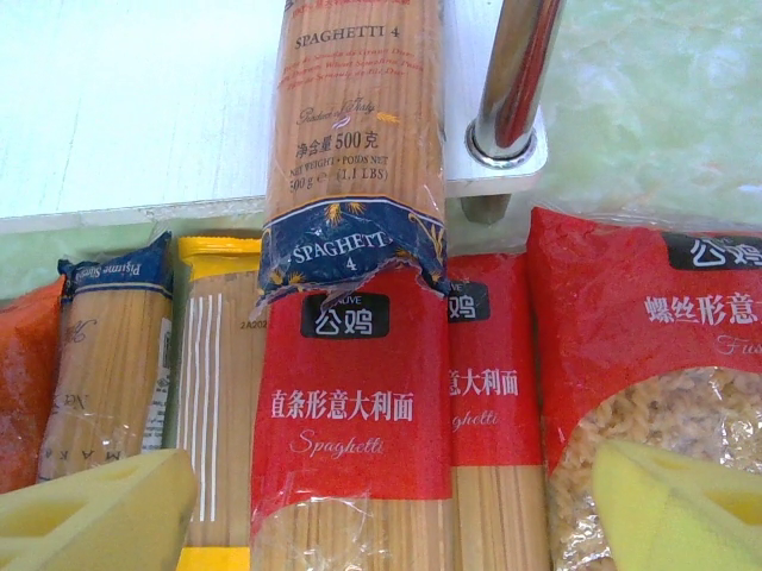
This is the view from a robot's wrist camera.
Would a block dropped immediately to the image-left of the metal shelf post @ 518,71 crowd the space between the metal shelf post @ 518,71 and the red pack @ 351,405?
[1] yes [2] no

[1] yes

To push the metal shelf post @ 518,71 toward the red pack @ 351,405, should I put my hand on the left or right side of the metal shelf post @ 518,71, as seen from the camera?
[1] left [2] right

[2] right

